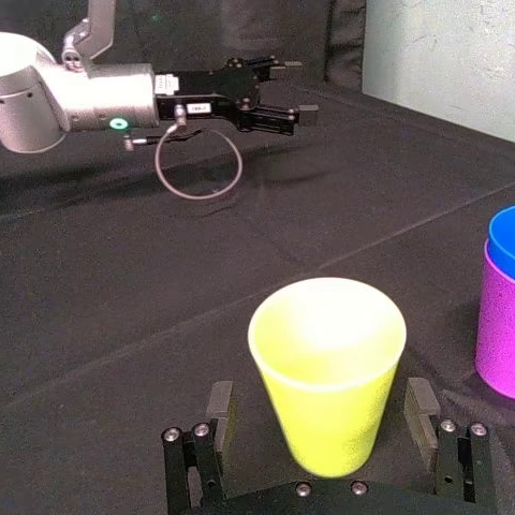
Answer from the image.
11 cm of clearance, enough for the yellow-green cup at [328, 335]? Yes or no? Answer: Yes
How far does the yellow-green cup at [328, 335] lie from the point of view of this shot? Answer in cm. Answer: I'd estimate 20.7 cm.
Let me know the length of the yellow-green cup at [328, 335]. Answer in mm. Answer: About 89 mm, I think.
